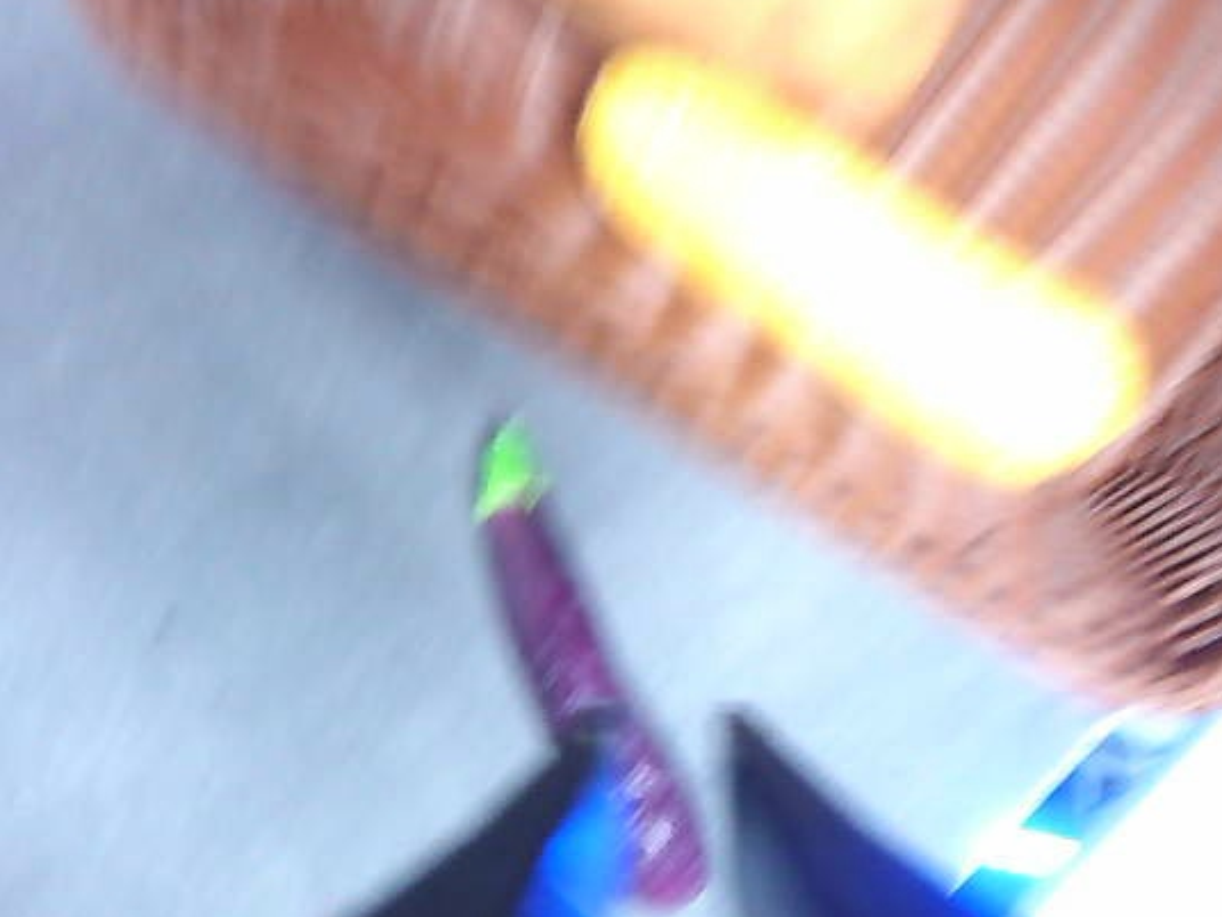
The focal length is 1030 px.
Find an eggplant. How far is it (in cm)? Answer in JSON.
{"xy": [552, 630], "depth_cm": 33.3}
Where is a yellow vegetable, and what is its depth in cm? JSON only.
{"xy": [983, 354], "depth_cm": 26.1}
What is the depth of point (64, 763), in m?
0.347
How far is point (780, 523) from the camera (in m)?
0.376
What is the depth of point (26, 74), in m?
0.391
